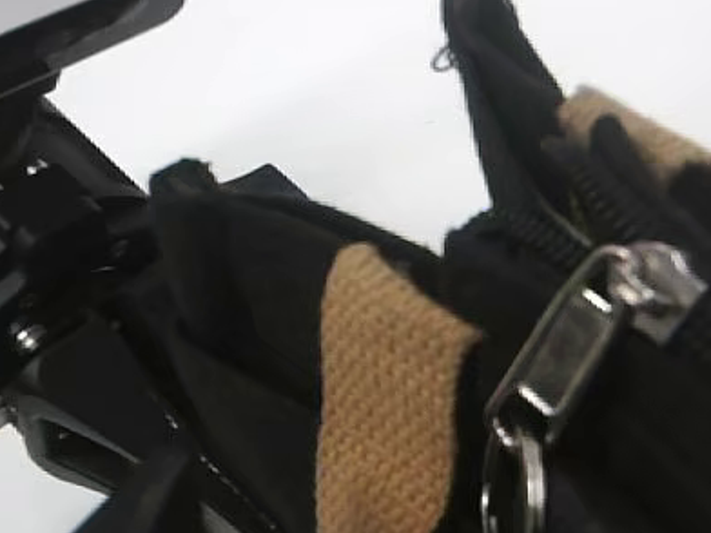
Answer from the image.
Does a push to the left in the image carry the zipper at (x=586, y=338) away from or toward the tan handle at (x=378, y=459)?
toward
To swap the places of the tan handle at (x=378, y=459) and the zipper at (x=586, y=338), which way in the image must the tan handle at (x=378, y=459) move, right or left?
right
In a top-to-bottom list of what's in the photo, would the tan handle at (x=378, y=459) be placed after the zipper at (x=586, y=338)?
yes
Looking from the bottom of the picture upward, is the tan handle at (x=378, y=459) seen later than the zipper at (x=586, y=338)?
no
